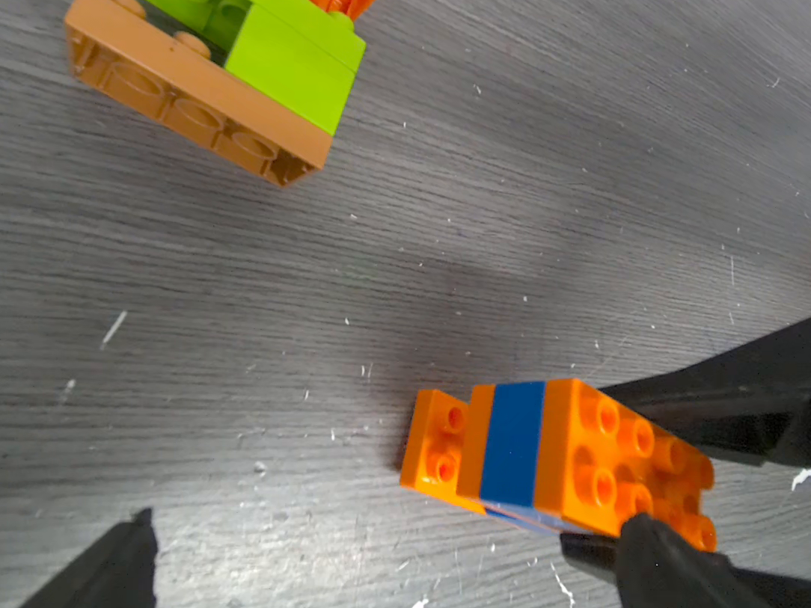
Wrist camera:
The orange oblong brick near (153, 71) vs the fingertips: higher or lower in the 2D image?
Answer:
Higher.
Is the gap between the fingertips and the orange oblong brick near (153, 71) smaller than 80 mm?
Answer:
Nope.
